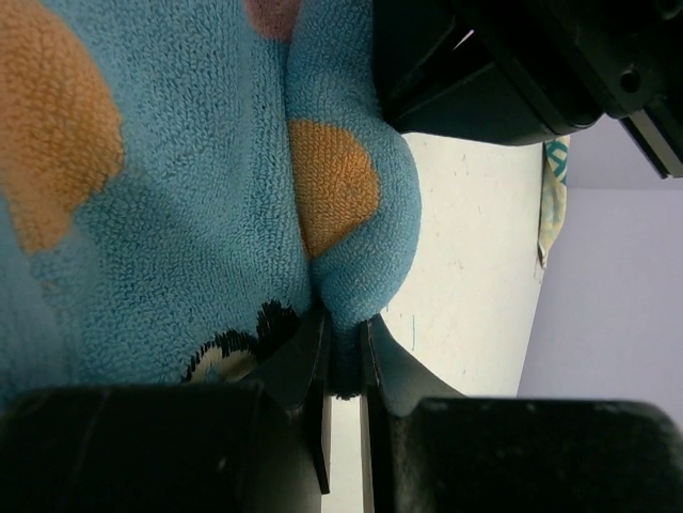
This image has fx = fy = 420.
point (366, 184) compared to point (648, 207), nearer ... Point (366, 184)
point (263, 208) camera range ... 12.0 cm
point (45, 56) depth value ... 6.7 cm
